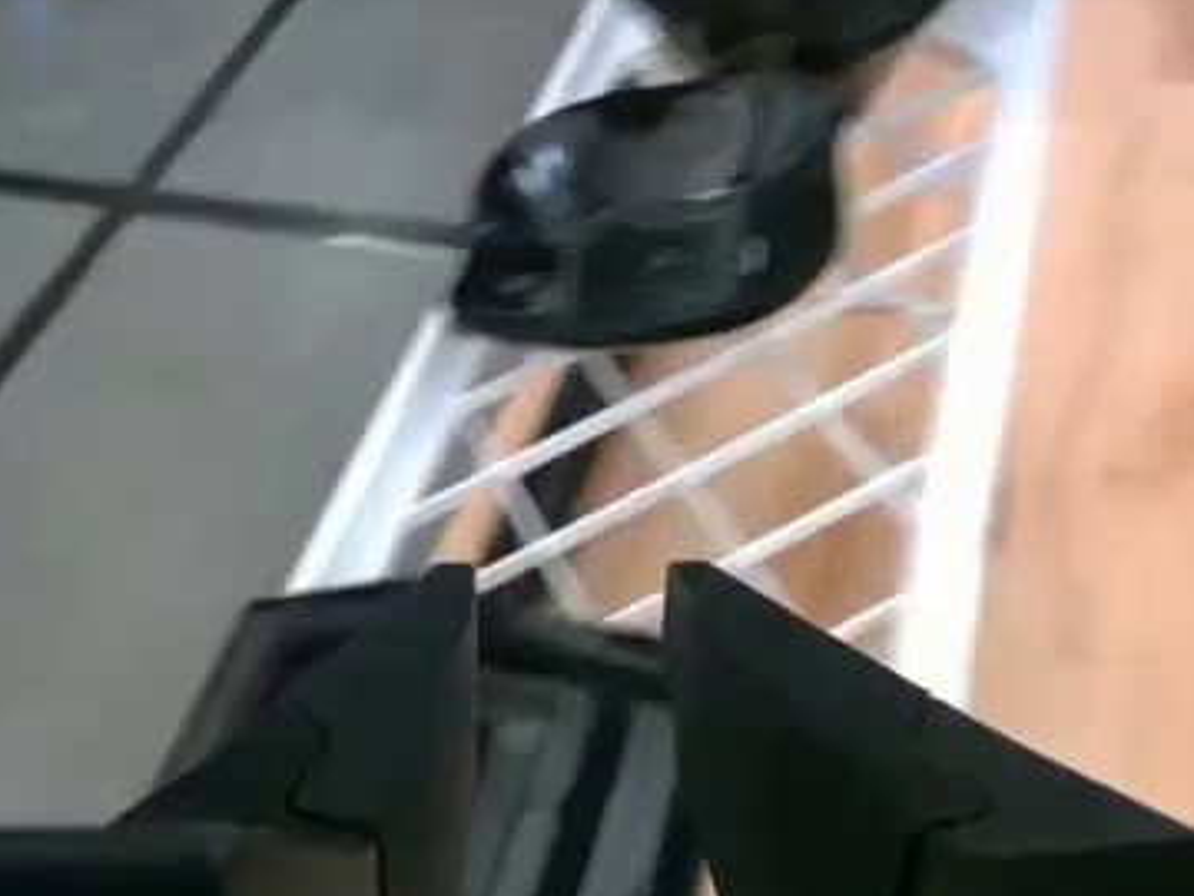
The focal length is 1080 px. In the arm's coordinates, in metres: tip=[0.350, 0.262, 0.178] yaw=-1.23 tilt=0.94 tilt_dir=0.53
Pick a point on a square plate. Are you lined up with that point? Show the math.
Square plate: pixel (555, 824)
Where the gripper would land if lowered vertically: (673, 819)
Gap right in the image ≈ -0.020 m
Gap up in the image ≈ 0.000 m
Image right, in the arm's axes = (cos(yaw), sin(yaw)) = (cos(-1.23), sin(-1.23)) = (0.334, -0.942)
Image up, in the arm's axes = (-sin(yaw), cos(yaw)) = (0.942, 0.334)
Move = gap right × image right + gap up × image up = -0.020 × (0.334, -0.942) + 0.000 × (0.942, 0.334) = (-0.007, 0.019) m
Target = tip + move = (0.350, 0.262) + (-0.007, 0.019) = (0.343, 0.281) m
Distance to move = √((-0.007)² + 0.019²) = 0.02025 m
Lined up (within 0.02 m)? 0.02025 ≥ 0.02, so no
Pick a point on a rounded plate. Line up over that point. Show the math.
Rounded plate: pixel (655, 207)
Where the gripper would land if lowered vertically: (673, 819)
Gap right in the image ≈ 0.010 m
Gap up in the image ≈ 0.144 m
Image right, in the arm's axes = (cos(yaw), sin(yaw)) = (cos(-1.23), sin(-1.23)) = (0.334, -0.942)
Image up, in the arm's axes = (-sin(yaw), cos(yaw)) = (0.942, 0.334)
Move = gap right × image right + gap up × image up = 0.010 × (0.334, -0.942) + 0.144 × (0.942, 0.334) = (0.139, 0.039) m
Target = tip + move = (0.350, 0.262) + (0.139, 0.039) = (0.489, 0.301) m
Distance to move = √(0.139² + 0.039²) = 0.144 m
Lined up before moving (within 0.02 m)? 0.144 ≥ 0.02, so no
